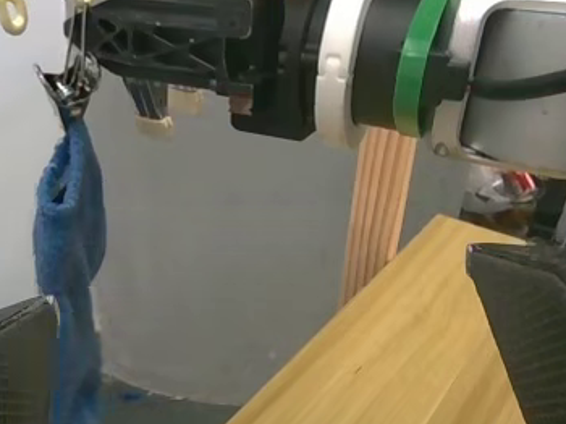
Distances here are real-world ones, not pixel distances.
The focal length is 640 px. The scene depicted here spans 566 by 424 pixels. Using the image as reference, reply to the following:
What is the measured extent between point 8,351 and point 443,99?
160 millimetres

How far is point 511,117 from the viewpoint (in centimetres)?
20.6

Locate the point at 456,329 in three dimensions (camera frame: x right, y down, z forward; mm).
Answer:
(129, 88, 487)

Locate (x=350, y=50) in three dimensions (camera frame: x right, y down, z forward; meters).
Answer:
(0.020, -0.049, 0.204)

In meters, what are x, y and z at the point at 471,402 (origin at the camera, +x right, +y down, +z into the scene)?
(0.123, 0.125, 0.425)

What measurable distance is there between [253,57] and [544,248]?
0.431 feet

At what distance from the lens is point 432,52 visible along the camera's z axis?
201 mm

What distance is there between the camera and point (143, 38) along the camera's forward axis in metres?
0.216

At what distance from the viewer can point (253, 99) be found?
220 millimetres

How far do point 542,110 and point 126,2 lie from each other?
136 mm

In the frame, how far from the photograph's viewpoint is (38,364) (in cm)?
9.3

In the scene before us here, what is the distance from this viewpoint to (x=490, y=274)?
107 mm

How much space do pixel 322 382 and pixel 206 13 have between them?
29.0 centimetres

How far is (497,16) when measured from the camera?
0.197 meters

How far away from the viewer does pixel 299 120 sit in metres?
0.223

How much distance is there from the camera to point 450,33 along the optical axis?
0.202 m

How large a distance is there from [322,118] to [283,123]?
1.6 centimetres
